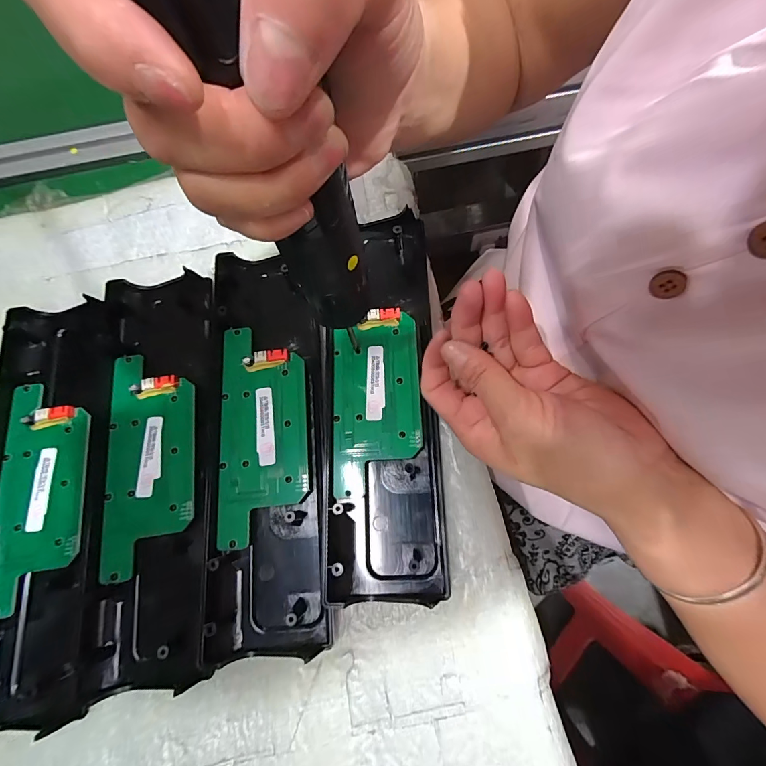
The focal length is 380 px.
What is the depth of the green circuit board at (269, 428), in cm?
23.6
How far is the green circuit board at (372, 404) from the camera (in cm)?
24.0
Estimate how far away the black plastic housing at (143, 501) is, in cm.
24.5
